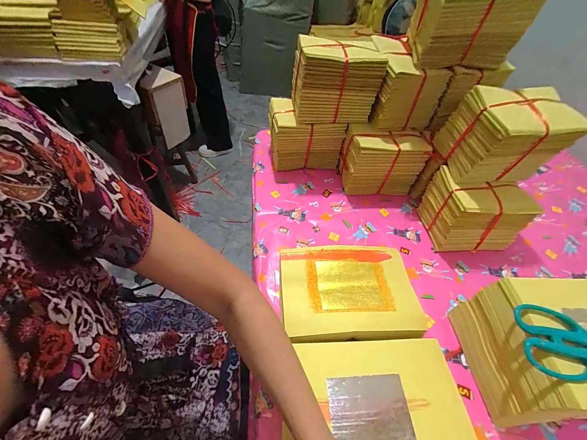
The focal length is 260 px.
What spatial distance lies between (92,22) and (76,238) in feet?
3.009

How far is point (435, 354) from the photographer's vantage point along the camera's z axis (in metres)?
0.404

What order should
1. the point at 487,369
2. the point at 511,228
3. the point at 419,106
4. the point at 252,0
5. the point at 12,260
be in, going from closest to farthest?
the point at 12,260
the point at 487,369
the point at 511,228
the point at 419,106
the point at 252,0

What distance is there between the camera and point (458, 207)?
0.493 m

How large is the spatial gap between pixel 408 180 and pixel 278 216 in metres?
0.316

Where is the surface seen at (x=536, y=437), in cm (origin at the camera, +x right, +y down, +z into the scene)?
(34.4, 30.8, 37.3)

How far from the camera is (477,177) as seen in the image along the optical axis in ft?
1.646

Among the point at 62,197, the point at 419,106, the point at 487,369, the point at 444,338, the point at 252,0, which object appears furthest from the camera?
the point at 252,0

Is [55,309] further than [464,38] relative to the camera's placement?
No

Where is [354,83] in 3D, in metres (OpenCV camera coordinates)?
(0.120, -0.270, 0.520)

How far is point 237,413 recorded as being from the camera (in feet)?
1.722

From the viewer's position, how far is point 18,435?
17.3 cm

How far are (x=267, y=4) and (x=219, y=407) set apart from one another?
258.9cm

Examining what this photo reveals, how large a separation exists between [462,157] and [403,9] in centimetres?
87.2

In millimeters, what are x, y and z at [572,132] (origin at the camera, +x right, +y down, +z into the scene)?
(454, -143, 429)

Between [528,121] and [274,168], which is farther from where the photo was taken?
[274,168]

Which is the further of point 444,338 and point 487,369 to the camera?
point 444,338

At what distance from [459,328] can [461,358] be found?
0.045 metres

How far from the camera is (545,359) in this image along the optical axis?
1.053 ft

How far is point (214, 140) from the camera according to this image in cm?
186.1

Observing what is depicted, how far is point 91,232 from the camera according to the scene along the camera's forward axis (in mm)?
201

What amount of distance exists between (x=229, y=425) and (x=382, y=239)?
0.477 m

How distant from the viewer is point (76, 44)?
77.3cm
